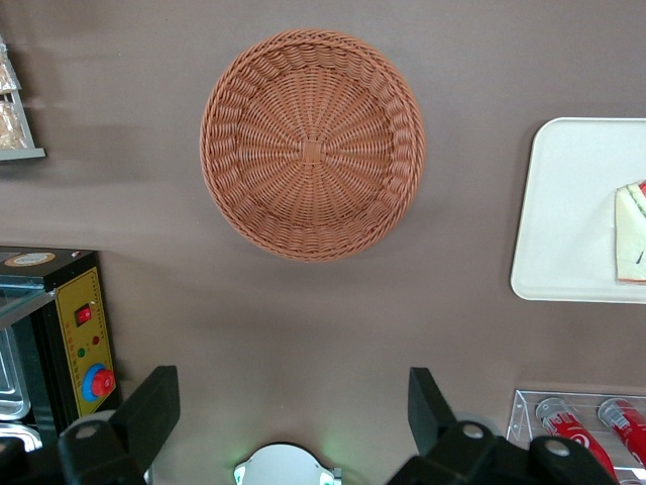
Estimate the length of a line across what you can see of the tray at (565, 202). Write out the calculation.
Actual size ≈ 27.1 cm
Edges: (577, 118), (577, 301)
Size in pixels = 301 - 118 = 183 px
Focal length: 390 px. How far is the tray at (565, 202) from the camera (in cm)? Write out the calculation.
Depth = focal length · actual size / size in pixels = 390 · 27.1 / 183 = 57.8 cm
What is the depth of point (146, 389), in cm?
12.8
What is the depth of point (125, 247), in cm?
62.6
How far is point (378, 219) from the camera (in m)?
0.55
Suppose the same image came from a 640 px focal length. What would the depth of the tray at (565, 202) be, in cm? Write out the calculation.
Depth = focal length · actual size / size in pixels = 640 · 27.1 / 183 = 94.8 cm
